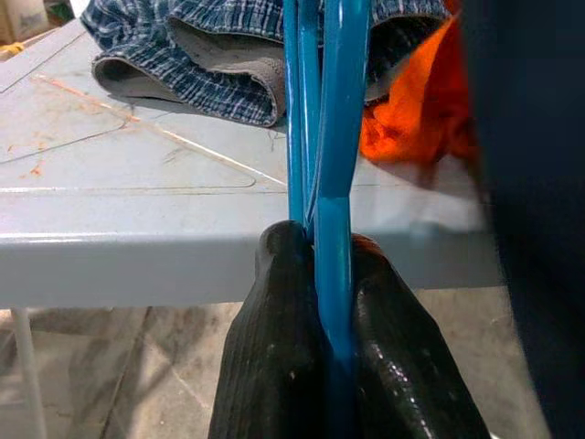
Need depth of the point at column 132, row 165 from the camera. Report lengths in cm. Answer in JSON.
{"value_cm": 18.4}
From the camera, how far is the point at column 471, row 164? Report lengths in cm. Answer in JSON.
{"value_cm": 19.2}
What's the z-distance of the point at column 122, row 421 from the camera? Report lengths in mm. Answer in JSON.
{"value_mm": 779}
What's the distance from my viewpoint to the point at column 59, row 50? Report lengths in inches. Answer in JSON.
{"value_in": 12.9}
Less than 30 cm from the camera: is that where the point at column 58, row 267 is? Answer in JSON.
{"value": true}
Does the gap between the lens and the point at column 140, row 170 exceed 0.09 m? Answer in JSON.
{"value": true}
